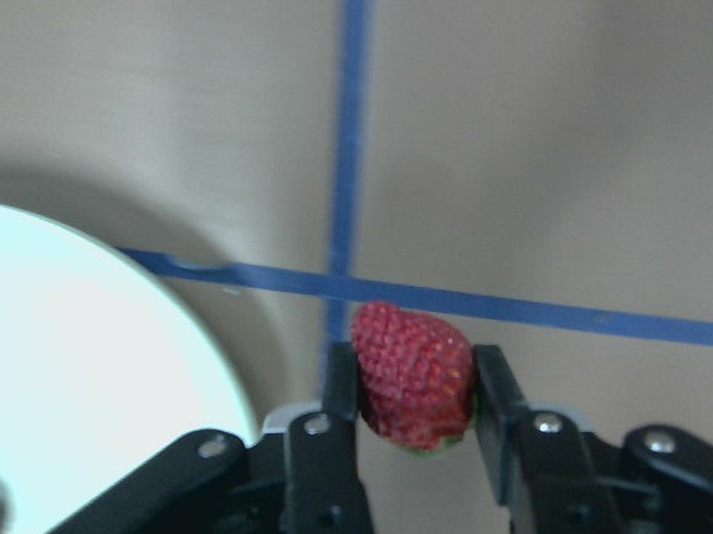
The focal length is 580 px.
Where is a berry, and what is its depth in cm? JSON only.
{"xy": [413, 355], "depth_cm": 13.2}
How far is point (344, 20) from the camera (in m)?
0.189
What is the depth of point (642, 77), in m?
0.190
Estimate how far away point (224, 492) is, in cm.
10.1
